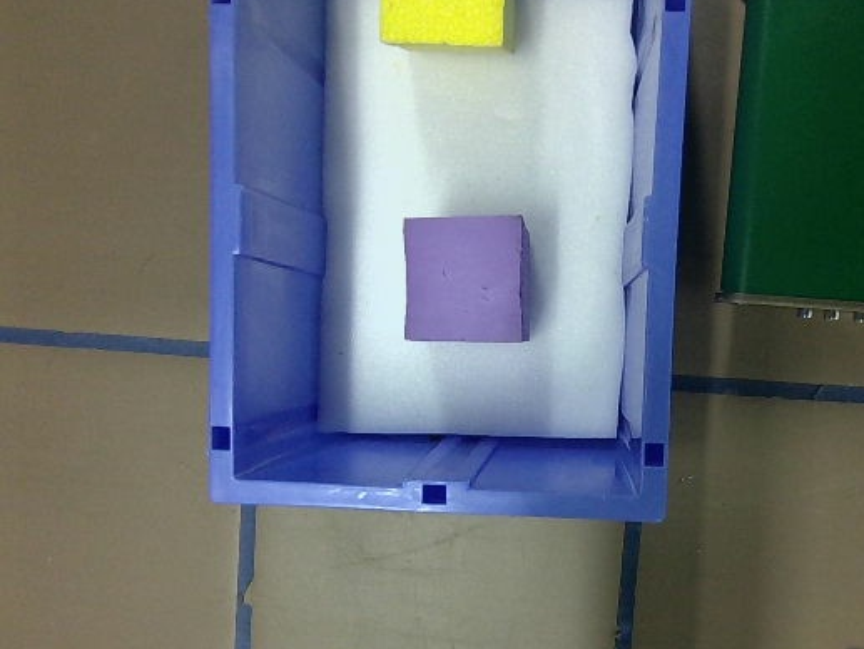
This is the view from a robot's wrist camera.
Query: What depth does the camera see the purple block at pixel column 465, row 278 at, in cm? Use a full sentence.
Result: From where the picture was taken, the purple block at pixel column 465, row 278 is about 37.1 cm away.
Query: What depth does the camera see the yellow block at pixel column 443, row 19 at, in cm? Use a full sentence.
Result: From where the picture was taken, the yellow block at pixel column 443, row 19 is about 35.9 cm away.
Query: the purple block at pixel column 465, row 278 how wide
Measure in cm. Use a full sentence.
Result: The purple block at pixel column 465, row 278 is approximately 5.9 cm in width.
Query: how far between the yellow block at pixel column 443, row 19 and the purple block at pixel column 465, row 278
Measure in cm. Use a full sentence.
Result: The direct distance between the yellow block at pixel column 443, row 19 and the purple block at pixel column 465, row 278 works out to 11.9 cm.
